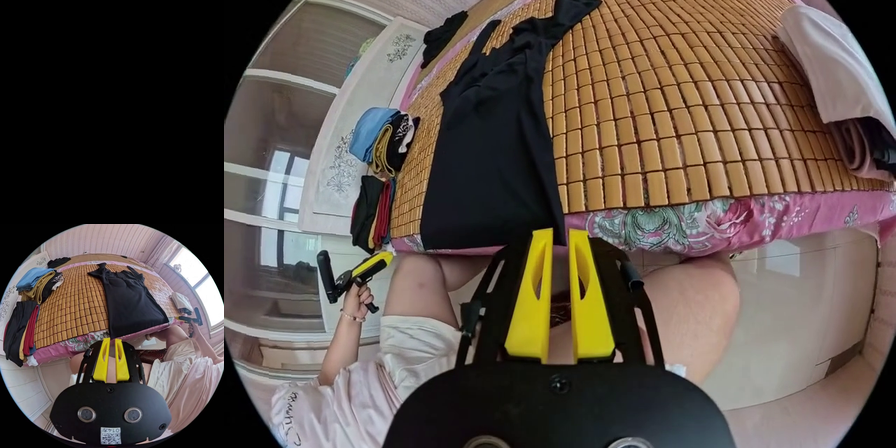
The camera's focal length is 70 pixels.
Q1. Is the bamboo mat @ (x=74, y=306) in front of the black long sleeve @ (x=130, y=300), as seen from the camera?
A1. Yep.

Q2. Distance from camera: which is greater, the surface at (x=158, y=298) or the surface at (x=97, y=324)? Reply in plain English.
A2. Probably the surface at (x=158, y=298).

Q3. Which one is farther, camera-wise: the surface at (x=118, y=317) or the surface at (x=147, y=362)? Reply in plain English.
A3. The surface at (x=147, y=362) is more distant.

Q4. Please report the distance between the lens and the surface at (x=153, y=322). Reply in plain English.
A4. It's roughly 39.0 centimetres from the lens.

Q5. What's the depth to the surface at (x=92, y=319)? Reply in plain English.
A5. About 29.9 centimetres.

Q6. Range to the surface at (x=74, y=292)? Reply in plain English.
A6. It's 32.1 centimetres away.

